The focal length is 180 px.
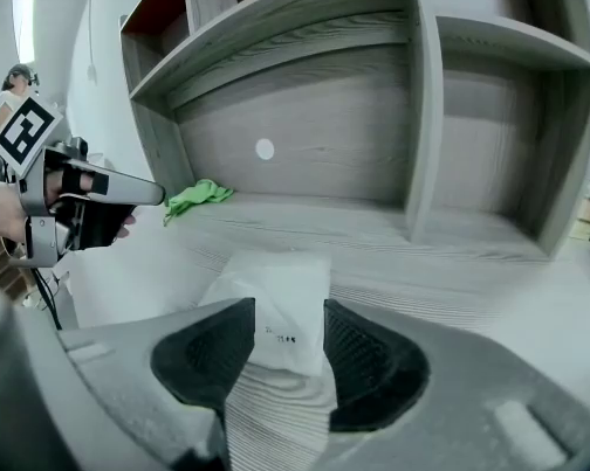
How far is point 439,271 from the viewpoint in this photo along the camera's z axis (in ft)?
0.590

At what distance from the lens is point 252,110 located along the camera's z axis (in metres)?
0.322

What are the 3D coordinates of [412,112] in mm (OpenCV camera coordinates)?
(190, -190, 212)

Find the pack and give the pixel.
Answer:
(281, 298)

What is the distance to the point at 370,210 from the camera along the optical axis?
0.305m

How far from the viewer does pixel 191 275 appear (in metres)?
0.236

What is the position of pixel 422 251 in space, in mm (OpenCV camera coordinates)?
(169, 25, 209)

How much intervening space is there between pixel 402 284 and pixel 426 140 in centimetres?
16.5

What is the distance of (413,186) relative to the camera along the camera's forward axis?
0.230 metres

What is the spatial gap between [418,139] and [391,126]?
0.244 ft

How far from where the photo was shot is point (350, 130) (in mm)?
277

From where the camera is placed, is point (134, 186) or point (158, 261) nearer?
point (134, 186)

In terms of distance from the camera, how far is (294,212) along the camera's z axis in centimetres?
34.2

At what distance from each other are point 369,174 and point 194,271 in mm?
344

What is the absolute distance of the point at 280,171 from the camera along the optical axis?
38.8cm

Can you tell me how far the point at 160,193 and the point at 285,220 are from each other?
8.09 inches

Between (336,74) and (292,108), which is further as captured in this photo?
(292,108)

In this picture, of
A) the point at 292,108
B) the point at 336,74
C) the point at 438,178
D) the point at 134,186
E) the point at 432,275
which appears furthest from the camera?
the point at 292,108
